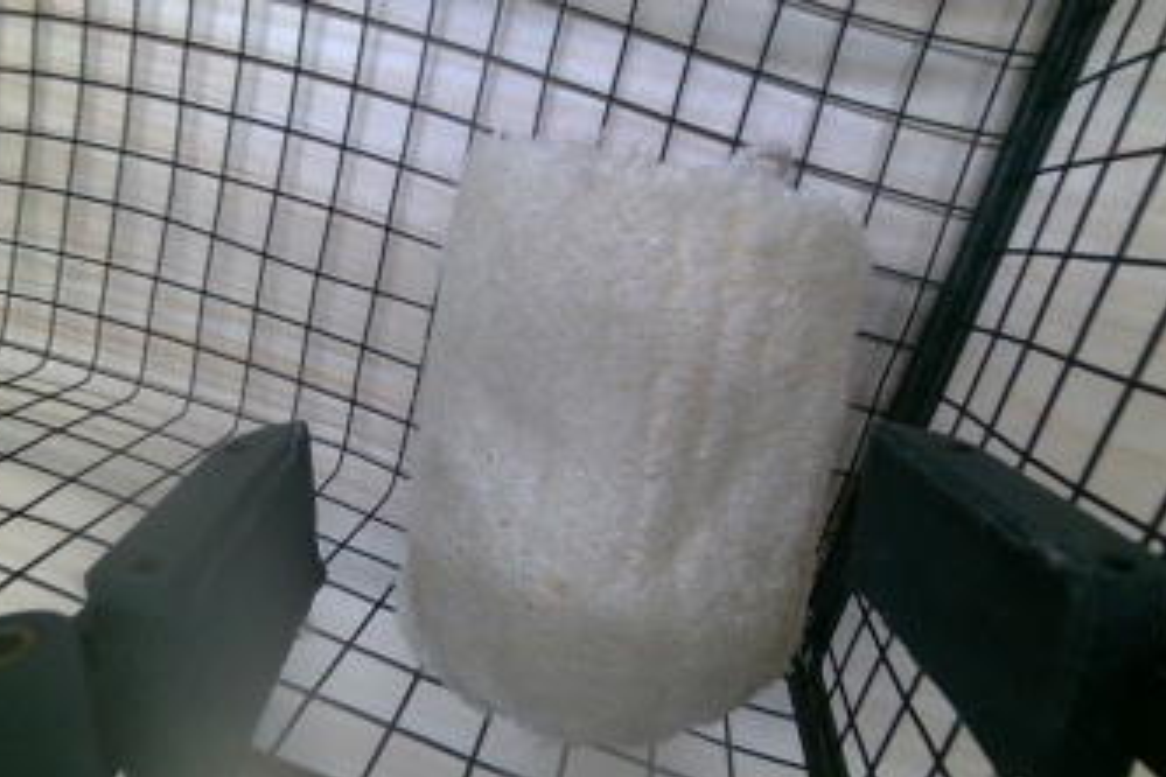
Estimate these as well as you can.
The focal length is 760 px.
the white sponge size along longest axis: 0.074 metres
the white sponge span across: 0.048 metres
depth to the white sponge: 0.093 metres
